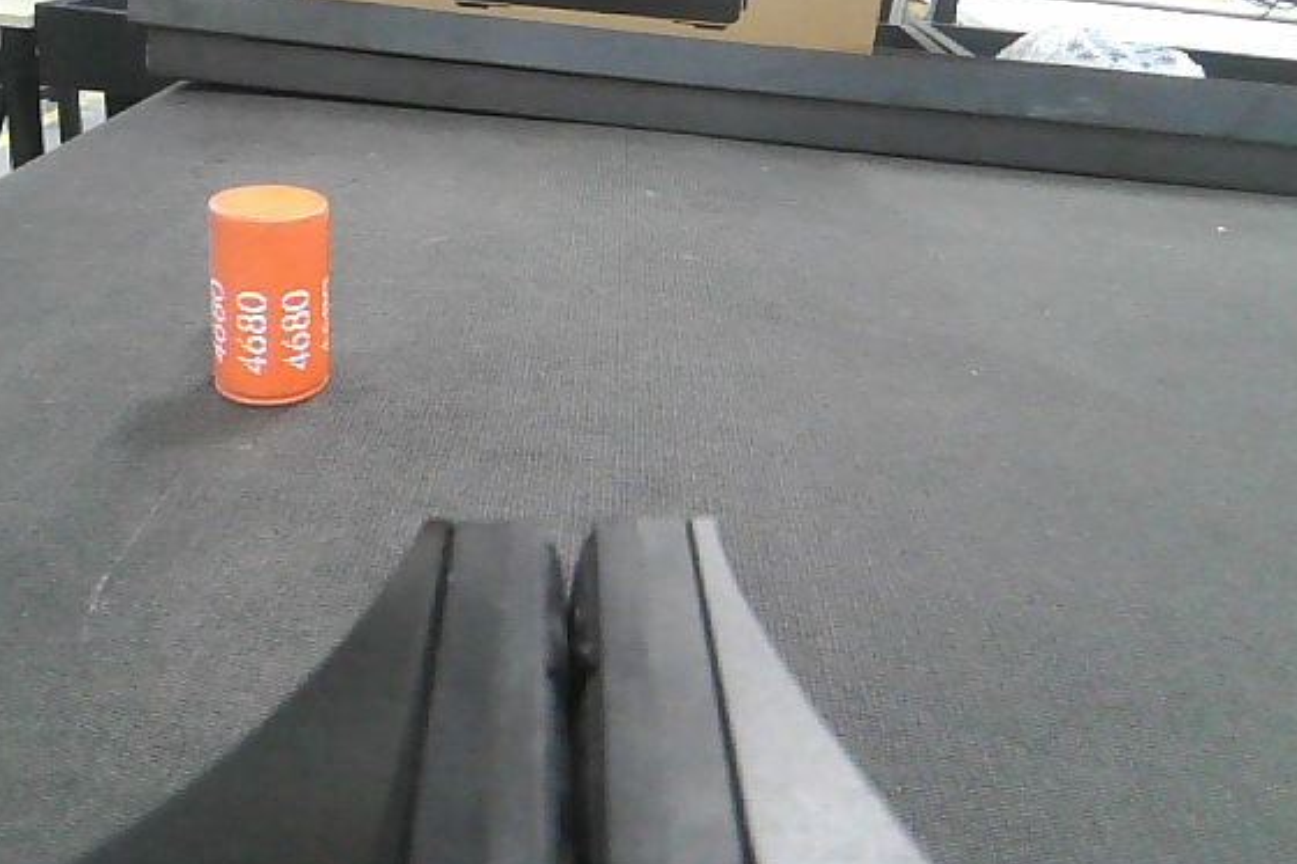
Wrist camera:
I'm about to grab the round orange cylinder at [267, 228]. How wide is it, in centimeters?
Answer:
roughly 4.4 cm
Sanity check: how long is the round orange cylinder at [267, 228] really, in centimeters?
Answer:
roughly 8.8 cm
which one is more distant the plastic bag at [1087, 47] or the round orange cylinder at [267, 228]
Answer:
the plastic bag
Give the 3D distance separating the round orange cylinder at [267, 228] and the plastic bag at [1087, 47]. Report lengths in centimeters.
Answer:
roughly 151.6 cm
